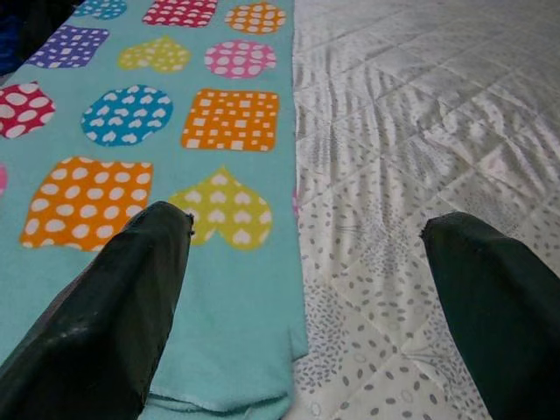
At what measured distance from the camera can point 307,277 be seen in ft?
1.290

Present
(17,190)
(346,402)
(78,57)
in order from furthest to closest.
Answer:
(78,57) → (17,190) → (346,402)

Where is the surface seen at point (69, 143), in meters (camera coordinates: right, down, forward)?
(-0.295, -0.089, 0.495)

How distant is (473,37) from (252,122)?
552 millimetres

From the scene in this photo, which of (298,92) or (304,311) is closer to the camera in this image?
(304,311)

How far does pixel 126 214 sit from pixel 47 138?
0.628 ft

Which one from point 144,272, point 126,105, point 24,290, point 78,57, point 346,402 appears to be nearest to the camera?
point 144,272

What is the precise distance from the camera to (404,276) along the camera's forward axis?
1.314 feet

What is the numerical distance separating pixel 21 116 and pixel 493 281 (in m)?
0.637

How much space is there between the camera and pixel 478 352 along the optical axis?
78mm

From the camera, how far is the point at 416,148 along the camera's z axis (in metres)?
0.532

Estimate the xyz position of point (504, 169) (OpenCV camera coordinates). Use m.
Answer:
(0.318, -0.054, 0.513)

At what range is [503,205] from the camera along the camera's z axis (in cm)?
47.1

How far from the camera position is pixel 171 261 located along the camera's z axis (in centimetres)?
8.4

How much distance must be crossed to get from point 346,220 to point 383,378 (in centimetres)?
18.1

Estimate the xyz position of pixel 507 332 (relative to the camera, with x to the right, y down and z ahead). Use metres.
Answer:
(0.042, 0.023, 0.068)

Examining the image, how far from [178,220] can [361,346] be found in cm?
30.8

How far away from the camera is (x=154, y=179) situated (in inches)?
18.19

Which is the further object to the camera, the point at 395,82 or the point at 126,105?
the point at 395,82

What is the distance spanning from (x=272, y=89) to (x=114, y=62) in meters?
0.284

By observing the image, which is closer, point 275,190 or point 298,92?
point 275,190

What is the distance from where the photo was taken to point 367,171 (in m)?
0.496

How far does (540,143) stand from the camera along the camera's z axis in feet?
1.815
